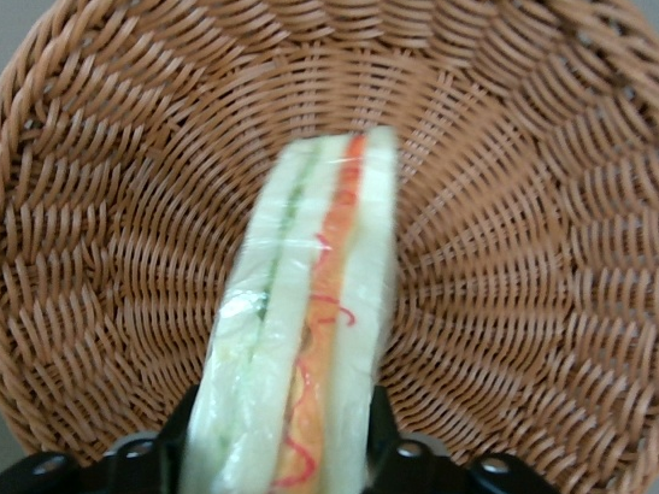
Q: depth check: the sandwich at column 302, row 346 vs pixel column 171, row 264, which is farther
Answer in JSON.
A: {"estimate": "pixel column 171, row 264"}
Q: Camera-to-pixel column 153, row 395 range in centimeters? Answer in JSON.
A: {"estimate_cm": 23.3}
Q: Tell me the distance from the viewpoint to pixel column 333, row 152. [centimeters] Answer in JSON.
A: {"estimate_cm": 17.1}
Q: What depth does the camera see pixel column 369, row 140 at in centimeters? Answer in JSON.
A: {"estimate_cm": 17.4}
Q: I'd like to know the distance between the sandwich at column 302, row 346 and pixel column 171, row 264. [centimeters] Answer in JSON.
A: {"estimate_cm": 11.3}
